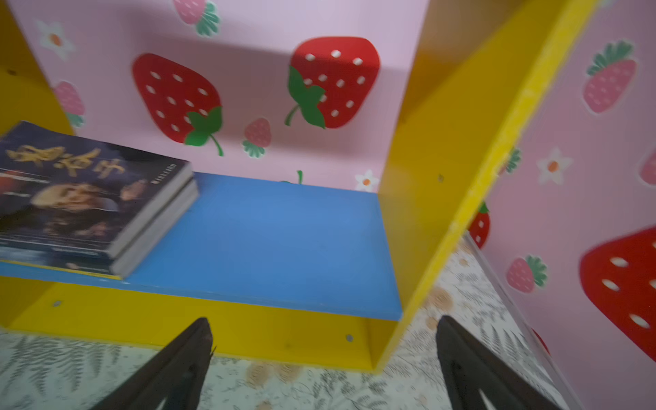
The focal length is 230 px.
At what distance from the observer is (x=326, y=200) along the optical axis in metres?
0.357

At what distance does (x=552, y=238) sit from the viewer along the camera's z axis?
1.356 ft

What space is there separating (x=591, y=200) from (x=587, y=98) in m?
0.157

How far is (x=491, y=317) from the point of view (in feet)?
1.328

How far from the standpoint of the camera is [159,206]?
257 millimetres

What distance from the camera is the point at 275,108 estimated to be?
496 millimetres

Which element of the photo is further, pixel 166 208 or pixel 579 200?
pixel 579 200

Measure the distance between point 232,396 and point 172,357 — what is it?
0.281 meters

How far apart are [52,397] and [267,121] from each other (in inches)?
19.30

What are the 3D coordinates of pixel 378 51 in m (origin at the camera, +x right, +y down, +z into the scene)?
(0.096, -0.275, 0.438)

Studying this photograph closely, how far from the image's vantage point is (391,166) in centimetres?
32.3

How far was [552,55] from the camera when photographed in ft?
0.352

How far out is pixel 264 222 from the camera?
1.007 ft

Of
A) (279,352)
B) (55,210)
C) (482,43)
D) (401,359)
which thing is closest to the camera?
(482,43)

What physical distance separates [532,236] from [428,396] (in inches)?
13.67

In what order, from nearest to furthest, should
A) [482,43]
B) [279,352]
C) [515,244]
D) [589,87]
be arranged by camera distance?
[482,43]
[279,352]
[589,87]
[515,244]

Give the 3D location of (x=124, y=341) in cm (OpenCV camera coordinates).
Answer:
(-27.1, 16.9, 30.5)

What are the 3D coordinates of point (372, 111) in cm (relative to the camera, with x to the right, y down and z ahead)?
(9.6, -19.1, 50.1)

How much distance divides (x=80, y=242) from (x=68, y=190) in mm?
87

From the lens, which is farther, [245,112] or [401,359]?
[245,112]

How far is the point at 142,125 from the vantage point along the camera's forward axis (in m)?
0.513

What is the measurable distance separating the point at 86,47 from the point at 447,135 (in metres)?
0.655

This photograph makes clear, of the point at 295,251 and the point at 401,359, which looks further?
the point at 401,359
